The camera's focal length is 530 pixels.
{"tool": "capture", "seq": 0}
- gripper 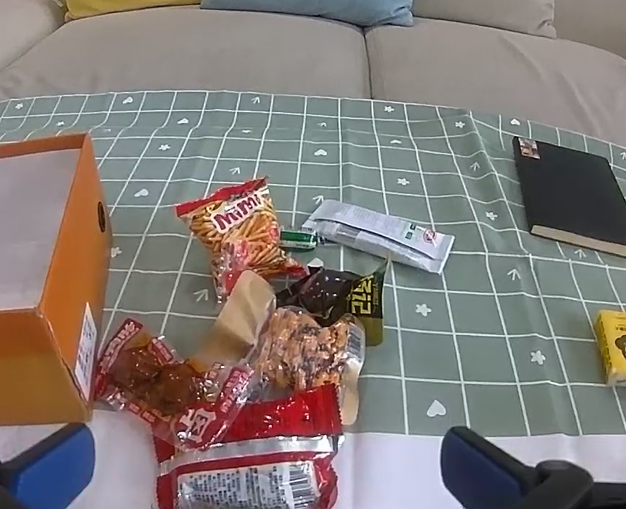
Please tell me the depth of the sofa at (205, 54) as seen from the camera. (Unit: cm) 86.6 cm
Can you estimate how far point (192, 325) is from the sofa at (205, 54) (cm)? 60.0 cm
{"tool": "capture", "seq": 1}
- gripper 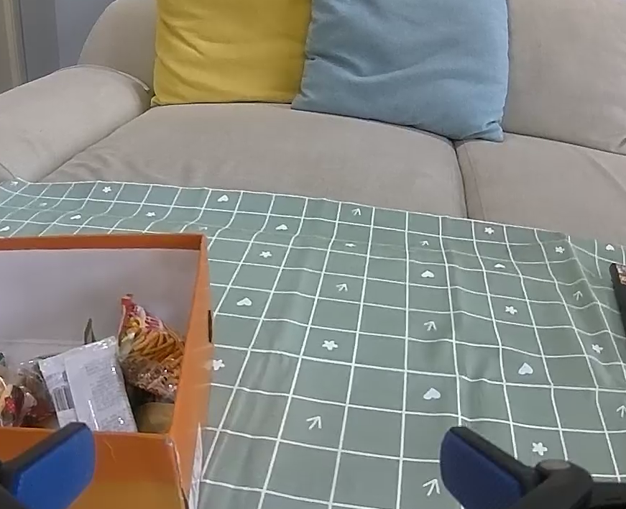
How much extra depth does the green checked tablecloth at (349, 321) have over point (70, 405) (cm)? 19.1 cm
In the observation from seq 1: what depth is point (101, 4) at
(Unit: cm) 148.6 cm
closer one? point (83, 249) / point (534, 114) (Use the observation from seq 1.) Point (83, 249)
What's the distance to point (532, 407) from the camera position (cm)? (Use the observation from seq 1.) 43.7 cm
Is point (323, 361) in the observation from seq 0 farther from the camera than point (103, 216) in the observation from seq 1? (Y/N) N
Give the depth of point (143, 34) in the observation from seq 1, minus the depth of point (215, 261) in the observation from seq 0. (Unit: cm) 84.8 cm
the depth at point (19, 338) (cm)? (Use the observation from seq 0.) 28.3 cm
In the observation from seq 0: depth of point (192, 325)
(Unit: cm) 42.6 cm
